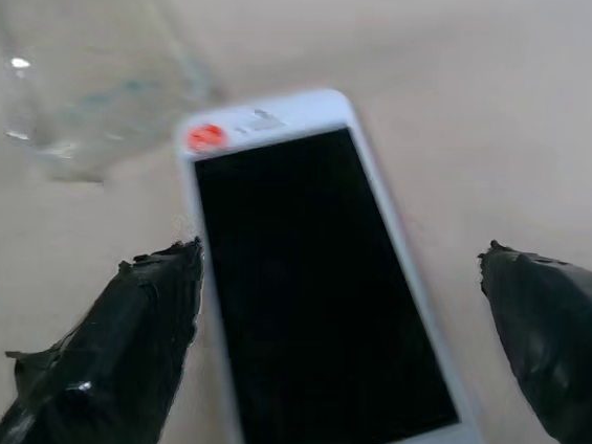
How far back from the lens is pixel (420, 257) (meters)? 0.113 m.
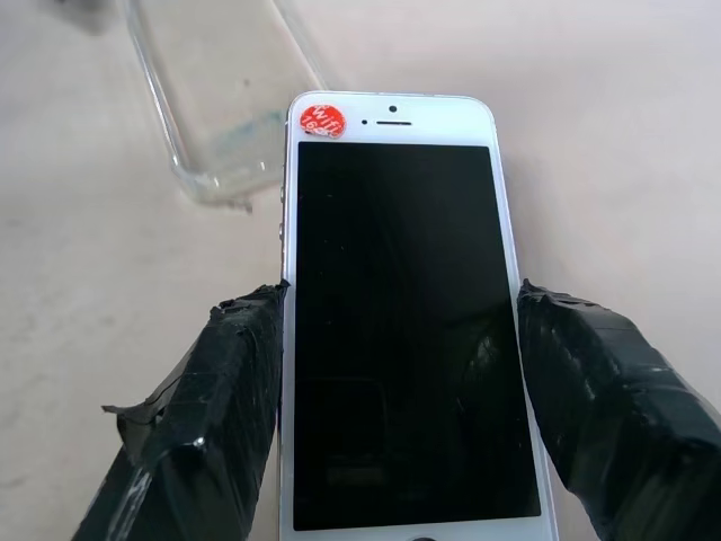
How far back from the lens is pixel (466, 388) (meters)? 0.095 m.
